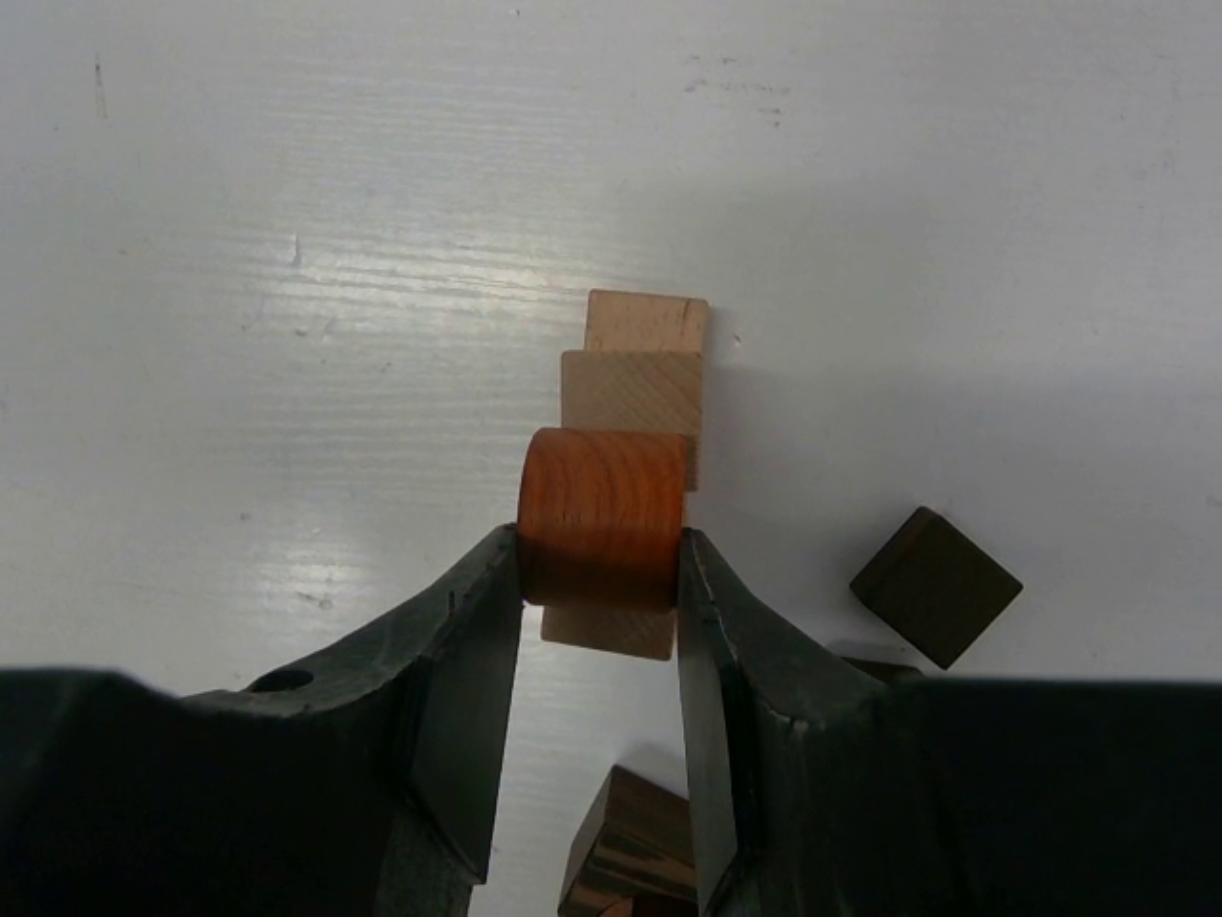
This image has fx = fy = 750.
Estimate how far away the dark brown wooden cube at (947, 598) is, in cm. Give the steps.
True size ≈ 3.2 cm
Opposite edges: (887, 545), (983, 629)
Size in pixels = √((983 - 887)² + (629 - 545)²) = 128 px
Depth = focal length · true size / size in pixels = 750 · 3.2 / 128 = 18.8 cm
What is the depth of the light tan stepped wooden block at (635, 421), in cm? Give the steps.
True size ≈ 3.0 cm
Opposite edges: (562, 421), (701, 421)
Size in pixels = 701 - 562 = 139 px
Depth = focal length · true size / size in pixels = 750 · 3.0 / 139 = 16.2 cm
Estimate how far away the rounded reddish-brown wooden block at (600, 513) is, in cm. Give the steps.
True size ≈ 3.5 cm
Opposite edges: (596, 607), (604, 432)
Size in pixels = √((604 - 596)² + (607 - 432)²) = 175 px
Depth = focal length · true size / size in pixels = 750 · 3.5 / 175 = 15.0 cm
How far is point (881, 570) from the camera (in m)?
0.19
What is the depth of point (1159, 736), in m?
0.03
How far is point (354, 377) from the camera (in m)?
0.21
